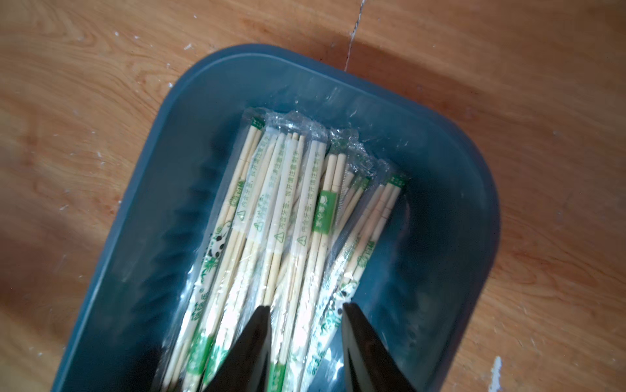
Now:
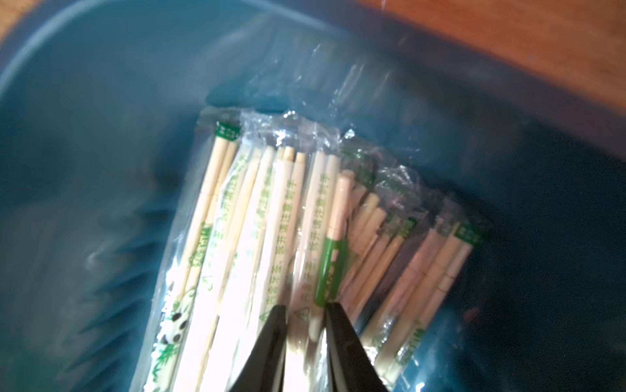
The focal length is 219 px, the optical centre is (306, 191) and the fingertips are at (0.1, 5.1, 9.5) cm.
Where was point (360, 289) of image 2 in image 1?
[338, 223]
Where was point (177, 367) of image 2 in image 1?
[215, 277]
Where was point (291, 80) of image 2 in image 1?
[296, 95]
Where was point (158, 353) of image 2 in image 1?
[205, 262]
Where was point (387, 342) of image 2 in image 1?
[352, 254]
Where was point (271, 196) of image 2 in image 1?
[283, 162]
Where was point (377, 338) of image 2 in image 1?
[347, 253]
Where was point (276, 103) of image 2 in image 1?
[286, 106]
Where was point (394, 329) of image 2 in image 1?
[357, 245]
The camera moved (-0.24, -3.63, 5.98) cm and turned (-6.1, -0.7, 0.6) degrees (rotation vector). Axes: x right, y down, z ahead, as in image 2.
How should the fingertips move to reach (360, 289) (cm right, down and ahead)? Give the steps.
In image 1: (338, 223)
Lens distortion: small
With the camera's turn undone = (338, 223) rotated by (6.1, 0.7, -0.6) degrees = (341, 199)
Parallax in y = 199 - 289 = -90 px
Pixels from centre = 199 - 191 = 8 px
Depth = (focal length * move down - pixels from centre * move ahead) / parallax = (219 * (-3.63) - 8 * 5.98) / (-90) = (-794.97 - 47.84) / (-90) = -842.81 / (-90) = 9.4 cm
Right of the camera: about 2.3 cm
Down from the camera: about 3.9 cm
Offset = (right, down, depth) - fingertips = (2.3, 3.9, 9.4) - (0.1, 5.1, 9.5) = (2.2, -1.2, -0.1) cm
If I closed now, would that point be between the fingertips? maybe
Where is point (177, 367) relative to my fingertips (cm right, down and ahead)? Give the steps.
In image 1: (215, 277)
Lens distortion: small
With the camera's turn undone = (215, 277) rotated by (6.1, 0.7, -0.6) degrees = (222, 252)
Parallax in y = 252 - 367 = -115 px
Pixels from centre = 252 - 191 = 61 px
Depth = (focal length * move down - pixels from centre * move ahead) / parallax = (219 * (-3.63) - 61 * 5.98) / (-115) = (-794.97 - 364.78) / (-115) = -1159.75 / (-115) = 10.1 cm
Right of the camera: about -5.9 cm
Down from the camera: about 7.6 cm
Offset = (right, down, depth) - fingertips = (-5.9, 7.6, 10.1) - (0.1, 5.1, 9.5) = (-6.0, 2.5, 0.6) cm
If I closed now, would that point be between the fingertips? no
